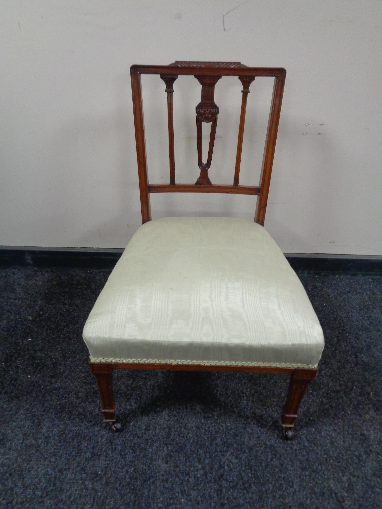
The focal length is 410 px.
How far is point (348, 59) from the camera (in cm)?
122.4
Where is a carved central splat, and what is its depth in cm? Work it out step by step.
Location: (206, 116)
Opposite edges: (203, 184), (208, 75)
Size in pixels = sqrt((208 - 203)^2 + (184 - 75)^2) = 109 px
Real size ≈ 28.5 cm
Depth = focal length * real size / size in pixels = 410 * 28.5 / 109 = 107.2 cm
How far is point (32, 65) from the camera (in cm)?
126.3
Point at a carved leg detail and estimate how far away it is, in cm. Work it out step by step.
Location: (295, 398)
Opposite edges: (284, 435), (304, 369)
Size in pixels = sqrt((304 - 284)^2 + (435 - 369)^2) = 69 px
Real size ≈ 15.9 cm
Depth = focal length * real size / size in pixels = 410 * 15.9 / 69 = 94.5 cm
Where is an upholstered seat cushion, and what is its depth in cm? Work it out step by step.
Location: (203, 298)
Opposite edges: (99, 294), (311, 307)
Size in pixels = sqrt((311 - 99)^2 + (307 - 294)^2) = 212 px
Real size ≈ 45.0 cm
Depth = focal length * real size / size in pixels = 410 * 45.0 / 212 = 87.0 cm
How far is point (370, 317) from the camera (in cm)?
142.2
